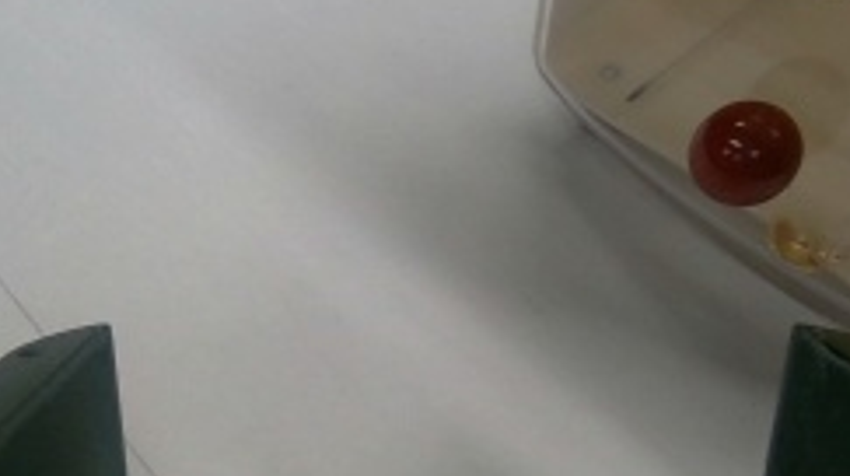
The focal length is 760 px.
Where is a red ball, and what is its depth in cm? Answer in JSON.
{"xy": [746, 152], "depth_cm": 12.1}
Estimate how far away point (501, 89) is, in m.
0.210
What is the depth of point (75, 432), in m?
0.083
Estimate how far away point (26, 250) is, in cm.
19.4
